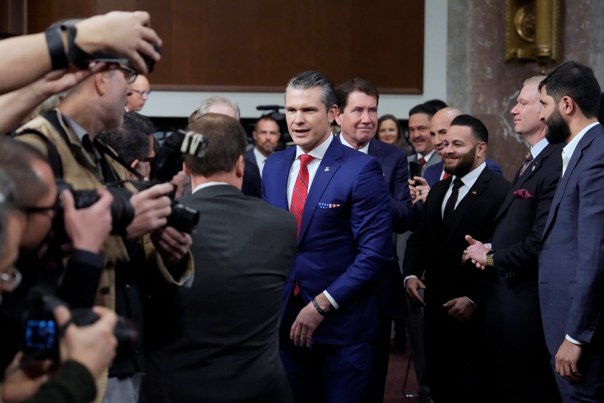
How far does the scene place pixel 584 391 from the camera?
8.39ft

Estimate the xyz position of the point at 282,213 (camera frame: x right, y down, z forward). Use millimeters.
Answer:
(-59, 37, 2025)

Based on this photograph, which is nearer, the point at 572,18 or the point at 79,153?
the point at 79,153

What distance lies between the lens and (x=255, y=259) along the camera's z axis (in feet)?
6.26

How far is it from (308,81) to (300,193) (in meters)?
0.50

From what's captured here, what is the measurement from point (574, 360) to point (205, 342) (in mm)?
1479

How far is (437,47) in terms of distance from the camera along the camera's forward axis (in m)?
6.60

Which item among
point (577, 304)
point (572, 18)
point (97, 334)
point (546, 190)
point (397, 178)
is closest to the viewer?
point (97, 334)

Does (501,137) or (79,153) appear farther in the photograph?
(501,137)

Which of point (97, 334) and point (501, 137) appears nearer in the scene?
point (97, 334)

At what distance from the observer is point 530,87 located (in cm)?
350

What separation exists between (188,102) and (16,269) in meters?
5.26

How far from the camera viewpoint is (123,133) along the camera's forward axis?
2600mm

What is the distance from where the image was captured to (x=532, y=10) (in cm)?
612

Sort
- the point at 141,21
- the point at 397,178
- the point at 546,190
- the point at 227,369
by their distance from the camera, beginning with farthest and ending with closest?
1. the point at 397,178
2. the point at 546,190
3. the point at 227,369
4. the point at 141,21

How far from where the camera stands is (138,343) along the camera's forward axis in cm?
169

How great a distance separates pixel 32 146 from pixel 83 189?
0.31 m

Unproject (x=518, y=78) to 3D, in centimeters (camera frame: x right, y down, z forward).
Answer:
(208, -118, 632)

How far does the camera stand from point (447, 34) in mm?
6578

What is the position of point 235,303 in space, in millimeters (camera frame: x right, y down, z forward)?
(-189, 291, 1869)

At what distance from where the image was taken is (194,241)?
1886 millimetres

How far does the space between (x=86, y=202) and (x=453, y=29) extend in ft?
19.1

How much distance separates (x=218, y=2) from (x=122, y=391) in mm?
5246
